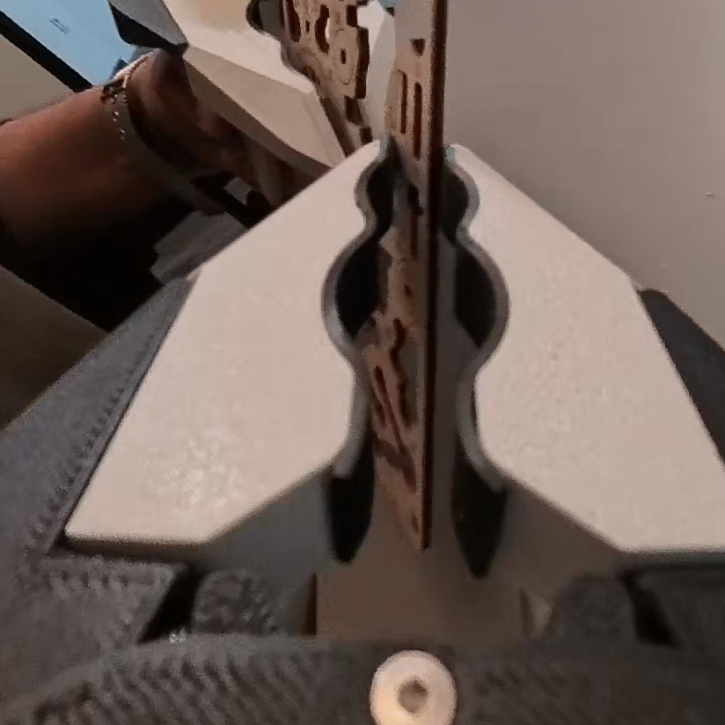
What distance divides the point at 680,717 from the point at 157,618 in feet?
0.134

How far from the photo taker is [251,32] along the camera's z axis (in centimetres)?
18.4

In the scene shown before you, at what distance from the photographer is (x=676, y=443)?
0.243 ft

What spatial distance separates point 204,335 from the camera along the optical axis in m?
0.089

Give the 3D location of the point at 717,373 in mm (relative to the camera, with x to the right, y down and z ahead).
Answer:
(41, 0, 80)

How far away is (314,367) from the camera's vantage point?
0.084 meters

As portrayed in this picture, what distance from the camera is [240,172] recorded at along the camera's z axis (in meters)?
0.285

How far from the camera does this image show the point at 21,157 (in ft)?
1.279

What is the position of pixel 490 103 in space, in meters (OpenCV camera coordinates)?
(0.056, -0.115, 0.289)

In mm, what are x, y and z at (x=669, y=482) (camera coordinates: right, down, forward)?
(30, 11, 71)

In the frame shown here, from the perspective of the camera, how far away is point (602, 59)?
25.4cm

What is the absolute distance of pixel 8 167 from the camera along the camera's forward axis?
395mm

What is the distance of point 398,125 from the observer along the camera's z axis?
0.136 m

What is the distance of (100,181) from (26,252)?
0.072 metres
